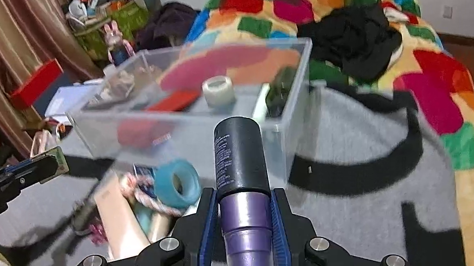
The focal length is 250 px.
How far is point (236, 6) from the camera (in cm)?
77.7
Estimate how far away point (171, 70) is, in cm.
35.8
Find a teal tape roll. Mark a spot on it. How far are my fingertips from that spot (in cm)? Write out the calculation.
Where the fingertips would meet: at (242, 204), depth ≈ 12.9 cm
Teal tape roll: at (178, 188), depth ≈ 19.6 cm
Ahead = object depth − fingertip depth = 19.6 − 12.9 = 6.7 cm
Right of the fingertips ≈ -5.1 cm
Down from the fingertips ≈ 0.7 cm
Straight-line distance = √(ahead² + right² + down²) = √(6.7² + (-5.1)² + 0.7²) = 8.4 cm
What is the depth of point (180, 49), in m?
0.328
